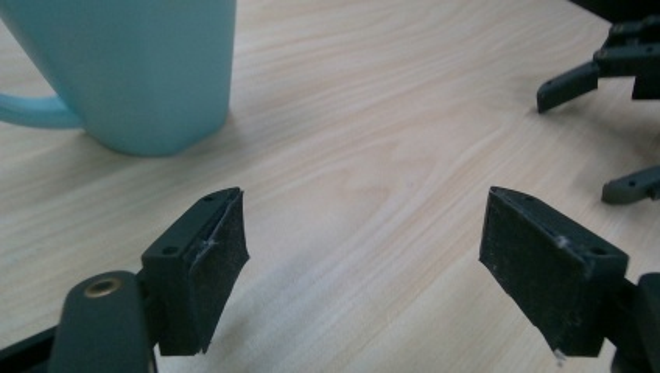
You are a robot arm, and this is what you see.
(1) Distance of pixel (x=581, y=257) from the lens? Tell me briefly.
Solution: The depth is 2.5 inches.
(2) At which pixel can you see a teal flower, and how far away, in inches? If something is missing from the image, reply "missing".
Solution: missing
